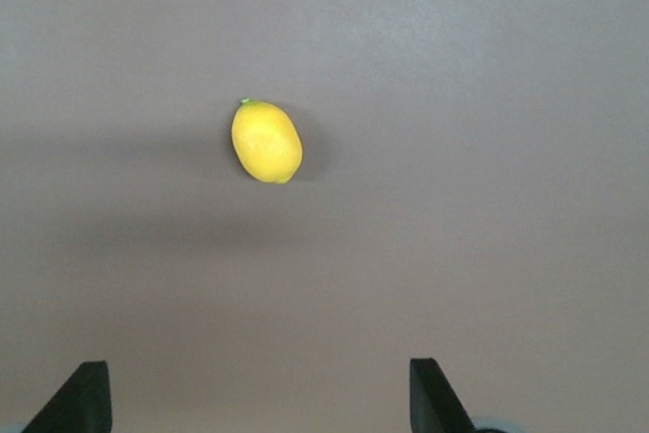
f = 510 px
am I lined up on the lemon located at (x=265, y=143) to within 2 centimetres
no
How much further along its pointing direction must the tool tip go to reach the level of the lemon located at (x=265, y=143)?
The lemon located at (x=265, y=143) is 0.358 metres ahead.
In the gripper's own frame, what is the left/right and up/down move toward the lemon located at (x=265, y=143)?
The gripper should go 0.015 metres left and 0.056 metres up.
